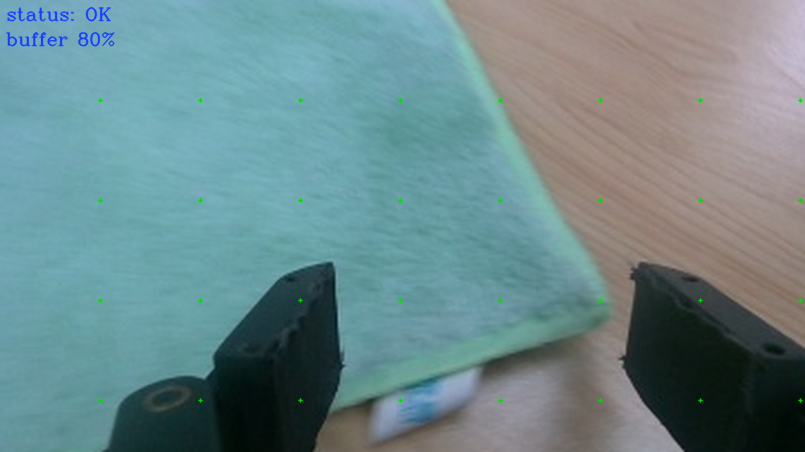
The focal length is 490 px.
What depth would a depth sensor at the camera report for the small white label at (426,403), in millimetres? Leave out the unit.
117
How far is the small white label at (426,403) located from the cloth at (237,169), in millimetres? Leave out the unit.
89
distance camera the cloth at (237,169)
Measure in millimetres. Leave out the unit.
145
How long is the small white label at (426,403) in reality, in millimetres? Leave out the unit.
28
